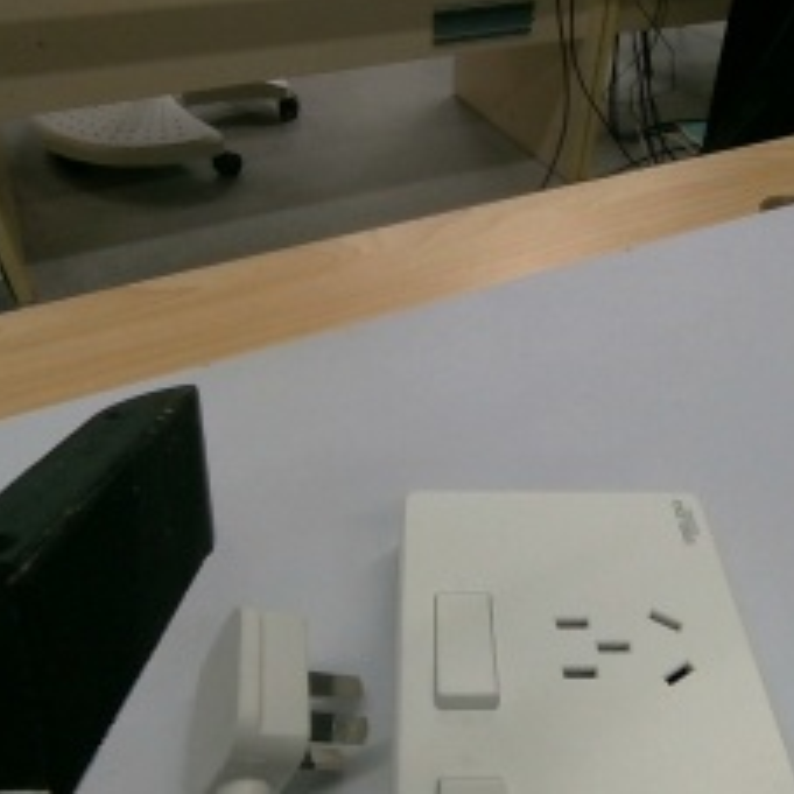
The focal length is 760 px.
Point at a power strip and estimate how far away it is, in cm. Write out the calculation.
Pixel: (578, 676)
Endpoints: (400, 643), (746, 643)
Size in pixels = 746 − 400 = 346 px
Physical size ≈ 8.4 cm
Distance = focal length × physical size / size in pixels = 760 × 8.4 / 346 = 18.5 cm
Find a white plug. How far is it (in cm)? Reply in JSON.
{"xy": [264, 736], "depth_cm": 15.3}
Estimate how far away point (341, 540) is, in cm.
23.0
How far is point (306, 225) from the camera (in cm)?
150.6
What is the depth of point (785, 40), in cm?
123.8
